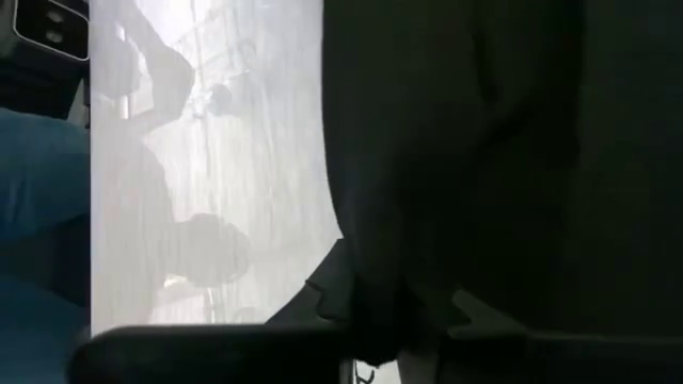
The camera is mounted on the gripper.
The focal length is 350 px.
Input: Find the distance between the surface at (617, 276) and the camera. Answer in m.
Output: 0.10 m.
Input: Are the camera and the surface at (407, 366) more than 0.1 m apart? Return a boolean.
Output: False
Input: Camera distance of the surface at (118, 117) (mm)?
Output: 228 mm.
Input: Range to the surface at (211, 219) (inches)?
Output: 7 in.
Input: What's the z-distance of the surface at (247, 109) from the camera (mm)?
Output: 174 mm.
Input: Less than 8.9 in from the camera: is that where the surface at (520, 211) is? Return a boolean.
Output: True
